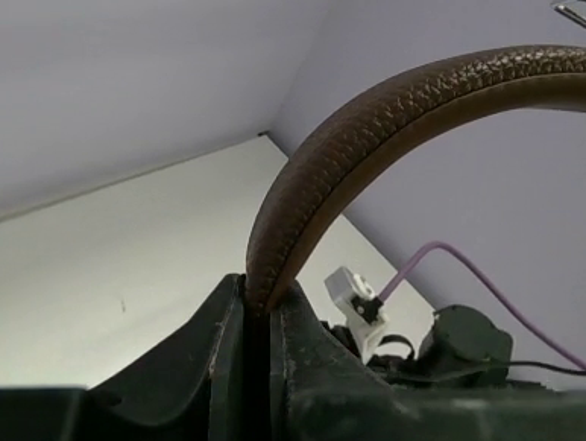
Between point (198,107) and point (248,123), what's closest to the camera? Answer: It looks like point (198,107) is nearer.
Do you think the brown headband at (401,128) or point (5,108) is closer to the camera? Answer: The closer one is the brown headband at (401,128).
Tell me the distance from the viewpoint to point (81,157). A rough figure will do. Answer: 832 mm or so.
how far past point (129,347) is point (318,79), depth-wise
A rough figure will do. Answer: It's 303 mm farther away.
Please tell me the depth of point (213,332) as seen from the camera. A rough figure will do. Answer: It's about 102 mm away.
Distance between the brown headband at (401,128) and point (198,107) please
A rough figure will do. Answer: Approximately 853 mm.
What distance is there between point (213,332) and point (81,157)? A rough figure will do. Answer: approx 791 mm
